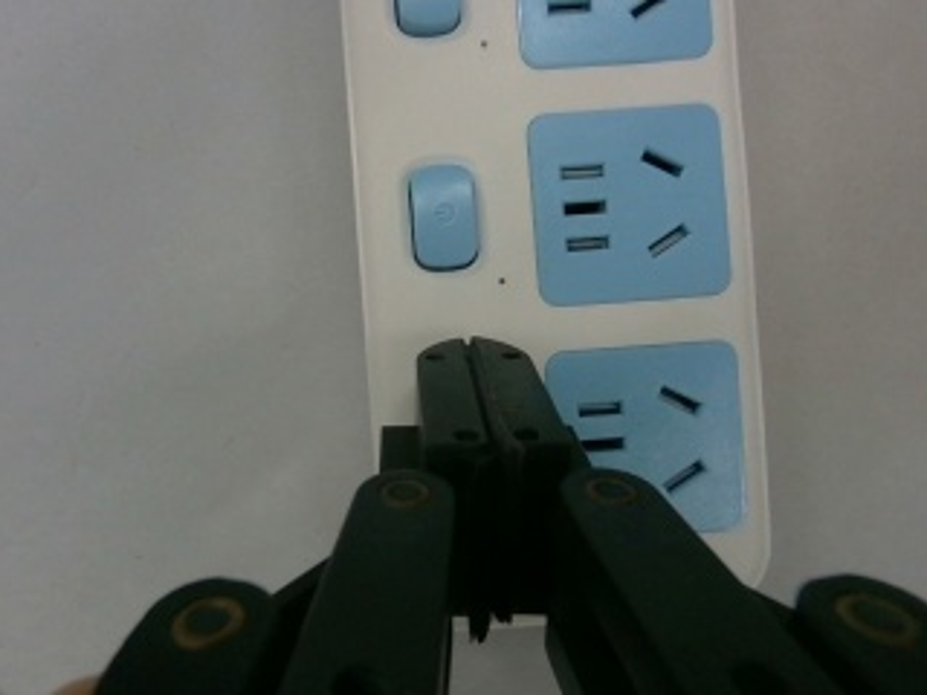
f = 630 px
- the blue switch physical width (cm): 1.1
